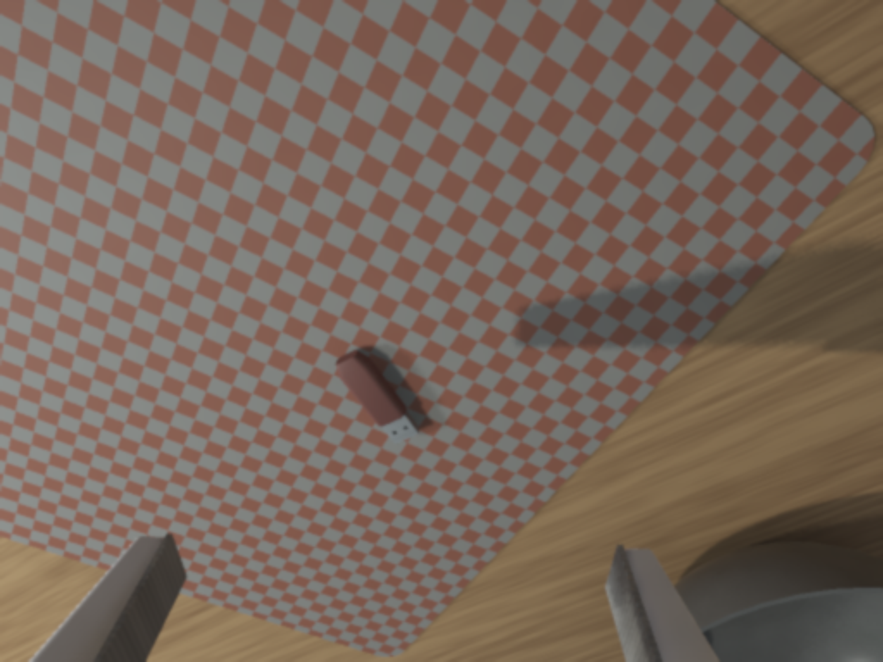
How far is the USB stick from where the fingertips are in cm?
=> 8.9cm
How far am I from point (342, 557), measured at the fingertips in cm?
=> 16.4cm
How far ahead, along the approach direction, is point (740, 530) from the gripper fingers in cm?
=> 9.6cm
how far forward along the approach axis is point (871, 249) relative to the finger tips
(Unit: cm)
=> 9.6cm
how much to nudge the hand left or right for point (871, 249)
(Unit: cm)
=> right 16.2cm
